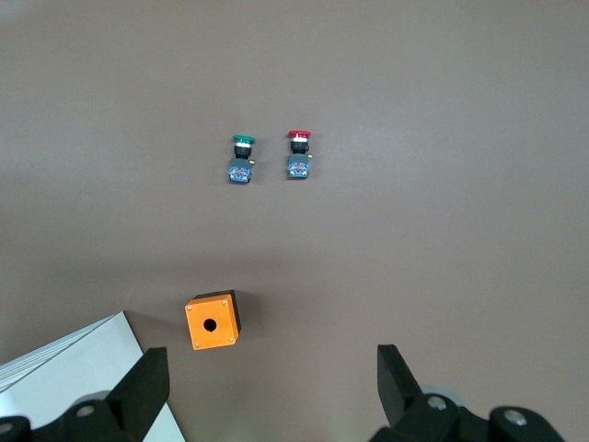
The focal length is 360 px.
measured depth of the spot at pixel [114, 145]: 62.6 cm
range to the spot at pixel [514, 225]: 62.2 cm
distance between the spot at pixel [532, 273] and the spot at pixel [75, 387]: 74.1 cm
nearest to cam (the spot at pixel [79, 302]|the spot at pixel [75, 387]): the spot at pixel [75, 387]
depth to the spot at pixel [206, 317]: 58.6 cm
Distance (the spot at pixel [79, 302], the spot at pixel [114, 145]): 29.5 cm
